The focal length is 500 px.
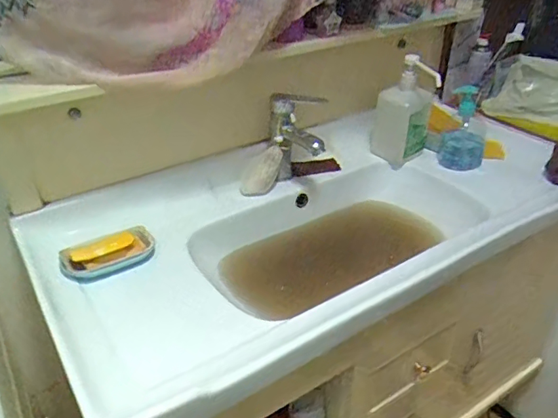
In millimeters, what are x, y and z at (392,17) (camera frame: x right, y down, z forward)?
(267, -451, 1172)

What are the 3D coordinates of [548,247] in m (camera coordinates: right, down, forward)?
(0.508, 0.072, 0.941)

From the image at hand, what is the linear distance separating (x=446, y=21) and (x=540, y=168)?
394 millimetres

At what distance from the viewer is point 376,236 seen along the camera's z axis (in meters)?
1.110

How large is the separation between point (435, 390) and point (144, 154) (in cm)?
88.4

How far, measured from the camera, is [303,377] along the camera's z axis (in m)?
0.708

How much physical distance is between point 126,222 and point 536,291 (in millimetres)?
836

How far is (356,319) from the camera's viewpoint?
2.172 ft

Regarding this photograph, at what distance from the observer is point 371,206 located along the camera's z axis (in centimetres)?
106.2

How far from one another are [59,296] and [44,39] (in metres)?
0.358

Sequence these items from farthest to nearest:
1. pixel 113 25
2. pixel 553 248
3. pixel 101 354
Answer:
pixel 553 248
pixel 113 25
pixel 101 354

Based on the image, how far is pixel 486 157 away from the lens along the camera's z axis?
1123 millimetres

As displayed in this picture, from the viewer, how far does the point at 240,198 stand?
0.987 meters

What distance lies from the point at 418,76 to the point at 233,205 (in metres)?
0.485

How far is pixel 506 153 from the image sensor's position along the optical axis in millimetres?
1124

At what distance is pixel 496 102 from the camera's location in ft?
3.811

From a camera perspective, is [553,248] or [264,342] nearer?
[264,342]

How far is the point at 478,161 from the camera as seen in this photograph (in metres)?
1.131

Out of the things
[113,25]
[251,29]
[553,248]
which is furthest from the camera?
[553,248]

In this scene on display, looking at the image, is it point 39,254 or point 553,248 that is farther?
point 553,248

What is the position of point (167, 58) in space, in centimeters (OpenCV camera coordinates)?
(-17.3, -23.2, 76.6)

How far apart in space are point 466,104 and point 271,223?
54.0cm

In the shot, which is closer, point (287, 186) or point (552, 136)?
point (287, 186)
